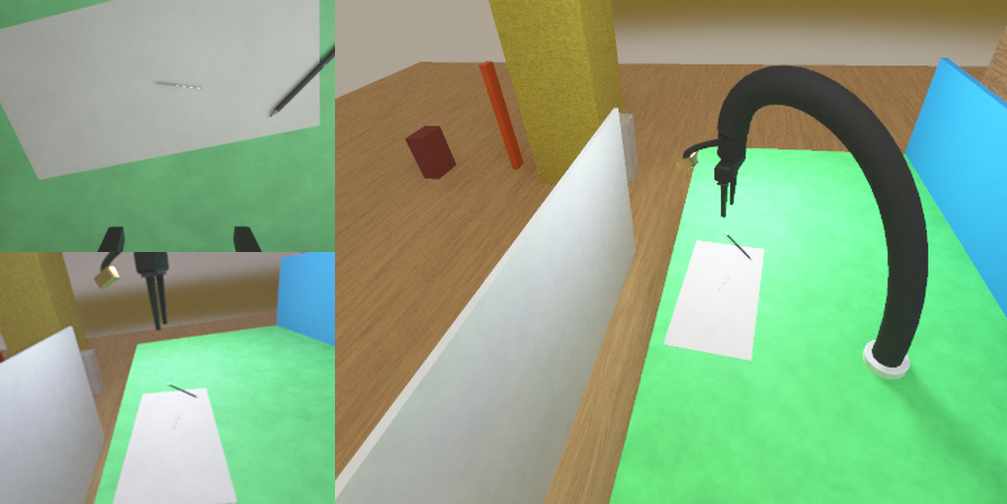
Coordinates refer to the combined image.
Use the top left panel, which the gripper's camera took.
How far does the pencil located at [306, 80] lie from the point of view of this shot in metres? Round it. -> about 0.33 m
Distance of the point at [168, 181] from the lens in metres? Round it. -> about 0.40 m
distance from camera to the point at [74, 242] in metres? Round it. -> about 0.45 m
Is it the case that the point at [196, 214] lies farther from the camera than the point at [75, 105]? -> yep
